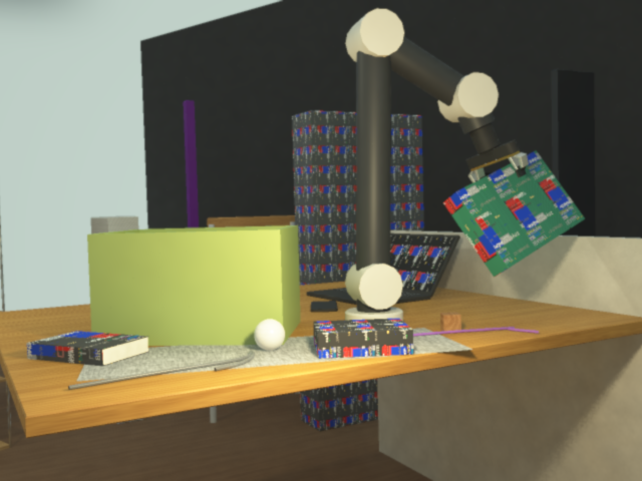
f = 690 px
<question>What's the camera depth reading for the surface at (416, 264), in meters?</question>
<answer>roughly 2.00 metres</answer>
<question>What depth would a depth sensor at the camera report for the box at (362, 338), in meters?</question>
<answer>roughly 1.19 metres</answer>
<question>The surface at (352, 344) or the laptop at (412, 266): which one is farther away from the camera?</question>
<answer>the laptop at (412, 266)</answer>
<question>How far away from the viewer does the surface at (205, 328) sit, in meters?</question>
<answer>roughly 1.33 metres</answer>
<question>need distance the laptop at (412, 266) to the surface at (84, 374)
(in meters)</question>
<answer>roughly 1.11 metres</answer>
<question>Find the distance between the surface at (372, 419) and the camera. (in meters)</question>
<answer>roughly 2.84 metres</answer>
<question>The surface at (84, 374) nearer to the lens than the surface at (477, 163)?</question>
<answer>yes</answer>
